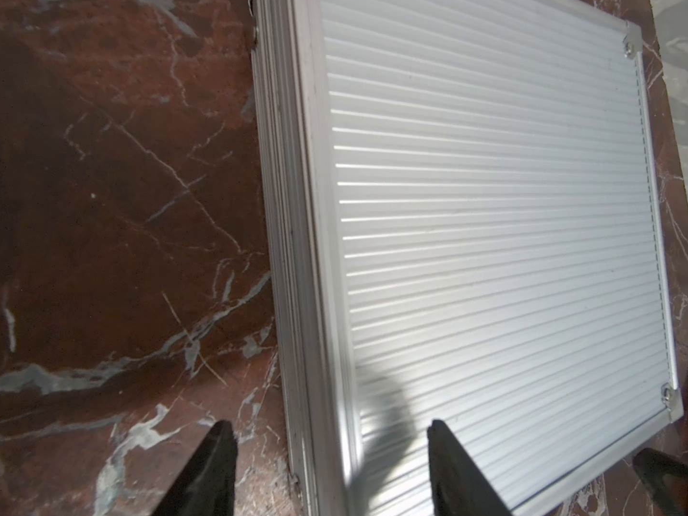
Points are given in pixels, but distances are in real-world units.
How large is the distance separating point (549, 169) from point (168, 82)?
16.1cm

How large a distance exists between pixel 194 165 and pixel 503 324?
0.135m

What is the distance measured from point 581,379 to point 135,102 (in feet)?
0.686

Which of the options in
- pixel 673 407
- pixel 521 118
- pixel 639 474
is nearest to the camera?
pixel 521 118

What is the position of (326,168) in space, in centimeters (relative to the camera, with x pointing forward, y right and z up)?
(9.0, -0.5, 2.3)

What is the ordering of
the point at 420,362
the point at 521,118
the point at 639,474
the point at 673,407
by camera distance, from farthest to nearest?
the point at 639,474, the point at 673,407, the point at 521,118, the point at 420,362

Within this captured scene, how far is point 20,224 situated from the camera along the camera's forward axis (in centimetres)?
11.2

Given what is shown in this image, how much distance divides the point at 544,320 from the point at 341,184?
0.095 m

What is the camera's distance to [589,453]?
0.436 ft

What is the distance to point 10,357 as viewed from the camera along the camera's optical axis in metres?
0.109

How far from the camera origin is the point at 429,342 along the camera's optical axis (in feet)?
0.335

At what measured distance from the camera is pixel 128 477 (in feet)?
0.396

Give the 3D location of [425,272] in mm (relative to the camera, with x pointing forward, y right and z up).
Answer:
(103, 26, -4)

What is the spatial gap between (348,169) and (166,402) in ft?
0.359

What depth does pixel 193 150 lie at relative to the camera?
136 mm

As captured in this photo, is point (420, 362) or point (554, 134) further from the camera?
point (554, 134)

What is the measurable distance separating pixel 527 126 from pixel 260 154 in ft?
0.367

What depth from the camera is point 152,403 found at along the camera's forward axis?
125 mm

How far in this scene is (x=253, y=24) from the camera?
0.149 metres

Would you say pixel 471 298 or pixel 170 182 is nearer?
pixel 471 298

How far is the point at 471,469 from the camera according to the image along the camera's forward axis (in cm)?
7.3

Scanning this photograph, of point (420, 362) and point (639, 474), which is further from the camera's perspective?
point (639, 474)

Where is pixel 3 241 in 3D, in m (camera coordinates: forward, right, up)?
(0.110, -0.114, 0.005)
